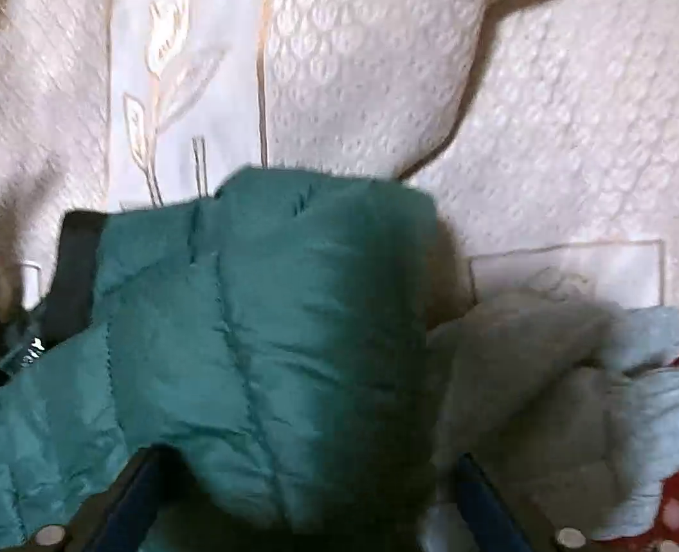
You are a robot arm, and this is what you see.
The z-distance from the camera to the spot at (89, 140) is 203 millimeters.
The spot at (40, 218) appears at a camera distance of 218 millimeters.
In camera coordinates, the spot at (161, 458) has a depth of 100 millimeters.
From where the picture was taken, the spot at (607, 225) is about 168 millimeters away.
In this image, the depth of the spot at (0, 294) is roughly 218 millimeters.
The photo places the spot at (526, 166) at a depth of 173 millimeters.
